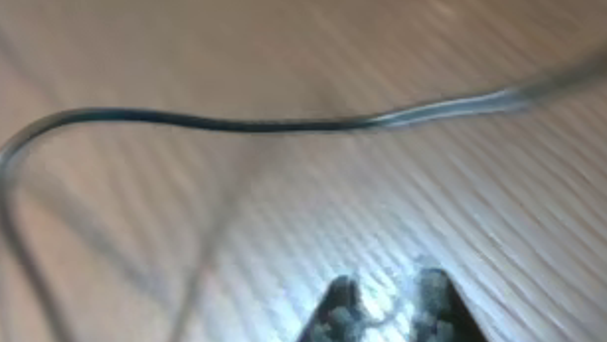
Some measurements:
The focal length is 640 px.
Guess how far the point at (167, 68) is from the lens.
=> 0.233 meters.
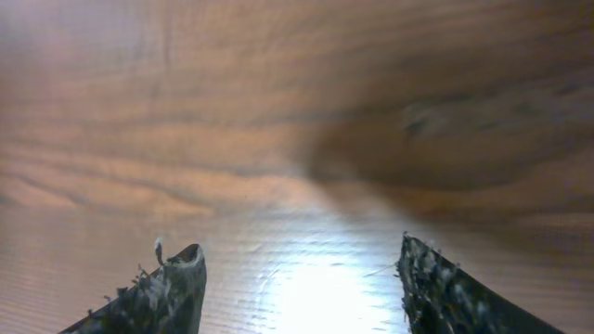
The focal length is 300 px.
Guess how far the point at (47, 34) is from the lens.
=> 0.212 meters.
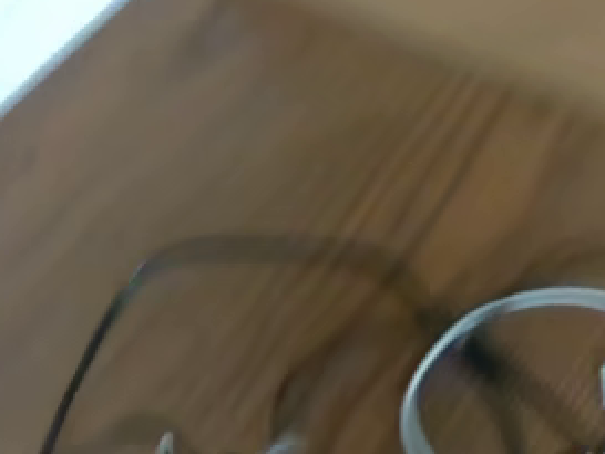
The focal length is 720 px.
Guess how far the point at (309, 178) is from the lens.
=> 0.402 meters.
